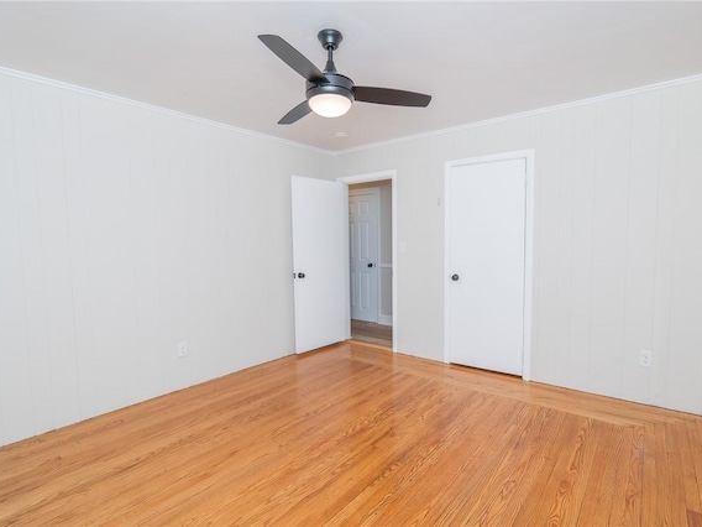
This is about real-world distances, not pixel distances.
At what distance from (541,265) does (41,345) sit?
12.7ft

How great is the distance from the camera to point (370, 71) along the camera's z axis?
97.3 inches

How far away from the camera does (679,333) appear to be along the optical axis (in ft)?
8.71

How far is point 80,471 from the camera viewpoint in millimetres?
2279

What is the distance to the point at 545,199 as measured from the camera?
3.23 meters

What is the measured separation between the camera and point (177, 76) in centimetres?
260

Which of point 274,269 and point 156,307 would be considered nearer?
point 156,307

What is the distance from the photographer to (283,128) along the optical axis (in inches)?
150

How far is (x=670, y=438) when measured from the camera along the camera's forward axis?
235 centimetres

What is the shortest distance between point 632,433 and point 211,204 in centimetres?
377

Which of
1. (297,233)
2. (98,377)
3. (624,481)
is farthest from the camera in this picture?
(297,233)

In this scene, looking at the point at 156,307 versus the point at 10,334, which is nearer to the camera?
the point at 10,334

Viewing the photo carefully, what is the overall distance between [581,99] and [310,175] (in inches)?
111

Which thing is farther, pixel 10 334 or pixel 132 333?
pixel 132 333

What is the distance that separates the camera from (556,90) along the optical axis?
279cm

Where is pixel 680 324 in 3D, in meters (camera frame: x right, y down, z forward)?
(2.39, 0.44, 2.65)

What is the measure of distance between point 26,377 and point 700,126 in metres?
4.91

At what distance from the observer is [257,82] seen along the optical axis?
267 centimetres

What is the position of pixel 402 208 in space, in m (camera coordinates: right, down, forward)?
(0.57, -0.61, 4.19)

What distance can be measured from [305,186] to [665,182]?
329cm

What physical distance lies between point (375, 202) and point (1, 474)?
4.94m

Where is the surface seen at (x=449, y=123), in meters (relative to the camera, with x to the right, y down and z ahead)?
(0.94, -1.34, 3.58)

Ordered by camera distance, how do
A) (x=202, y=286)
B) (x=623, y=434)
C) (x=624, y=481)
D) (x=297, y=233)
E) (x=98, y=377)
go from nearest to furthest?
(x=624, y=481), (x=623, y=434), (x=98, y=377), (x=202, y=286), (x=297, y=233)
